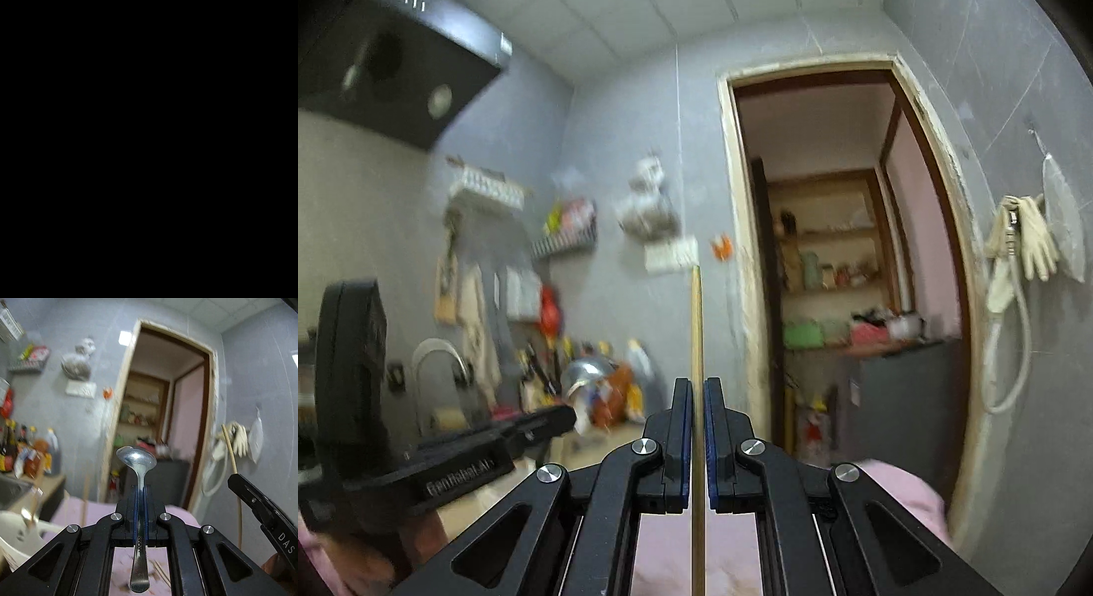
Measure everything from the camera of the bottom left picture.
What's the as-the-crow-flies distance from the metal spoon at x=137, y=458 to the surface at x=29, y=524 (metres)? 0.2 meters
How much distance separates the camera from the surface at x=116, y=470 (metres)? 2.0 meters
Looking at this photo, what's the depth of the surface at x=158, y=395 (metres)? 2.2 meters
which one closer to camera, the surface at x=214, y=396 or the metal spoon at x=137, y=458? The metal spoon at x=137, y=458
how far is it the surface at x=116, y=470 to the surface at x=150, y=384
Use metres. 1.5 meters
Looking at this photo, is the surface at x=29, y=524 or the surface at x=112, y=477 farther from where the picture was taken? The surface at x=112, y=477
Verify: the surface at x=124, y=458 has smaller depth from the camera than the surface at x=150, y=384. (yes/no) Yes
